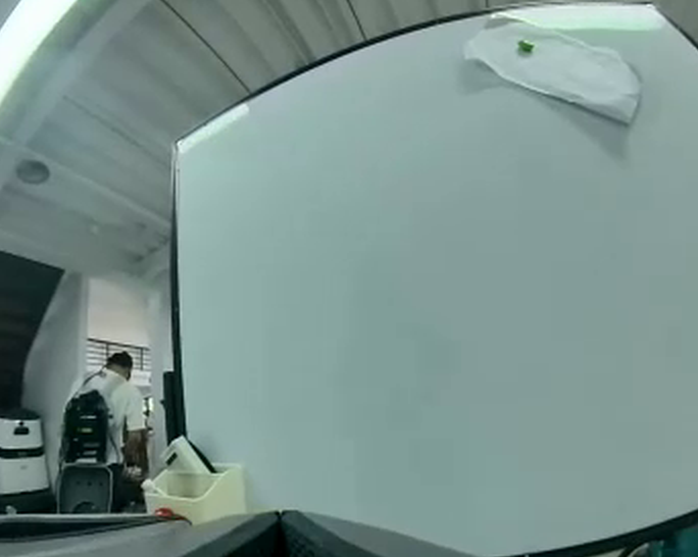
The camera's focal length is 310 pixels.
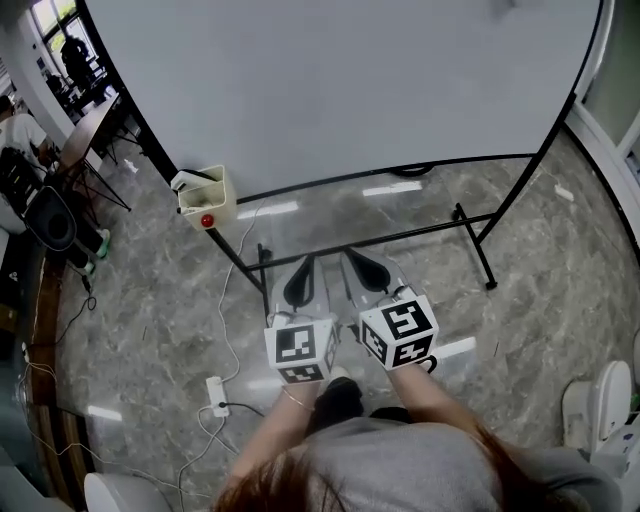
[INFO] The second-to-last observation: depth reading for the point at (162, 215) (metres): 2.17
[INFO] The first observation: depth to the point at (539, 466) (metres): 0.26
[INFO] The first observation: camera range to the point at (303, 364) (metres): 0.36
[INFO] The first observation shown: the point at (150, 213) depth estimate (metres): 2.10
